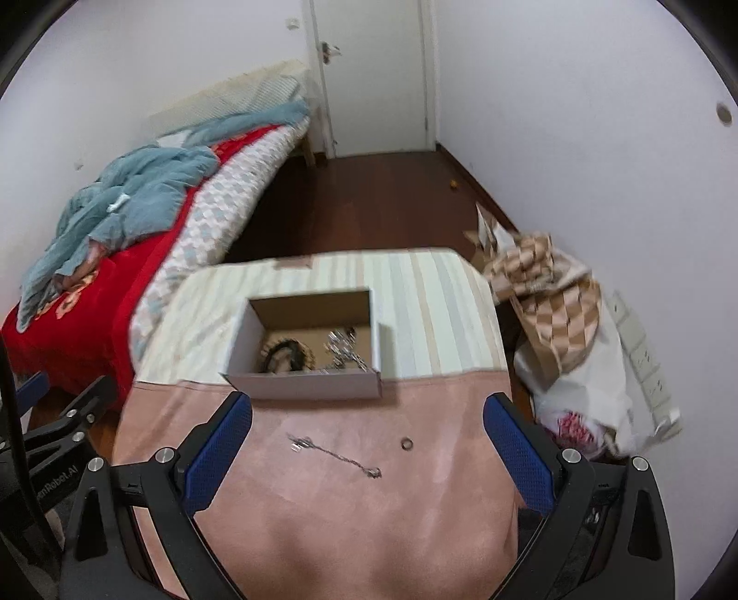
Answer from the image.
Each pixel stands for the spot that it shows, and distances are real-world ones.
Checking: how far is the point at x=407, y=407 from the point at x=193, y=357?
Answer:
13.3 inches.
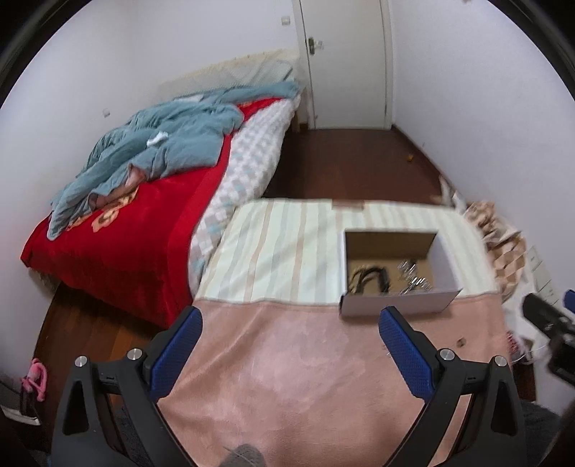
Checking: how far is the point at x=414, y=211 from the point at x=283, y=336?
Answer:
15.8 inches.
